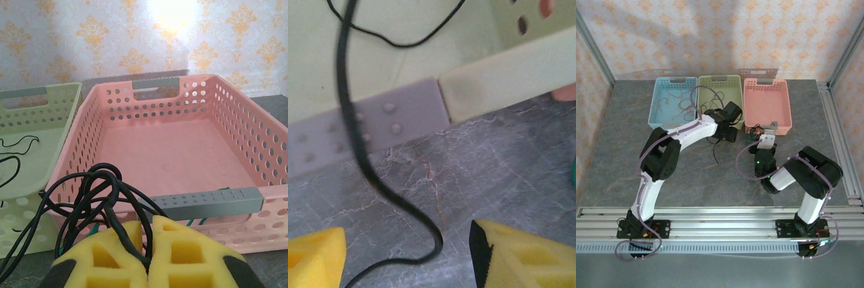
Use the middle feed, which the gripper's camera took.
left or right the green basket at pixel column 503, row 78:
right
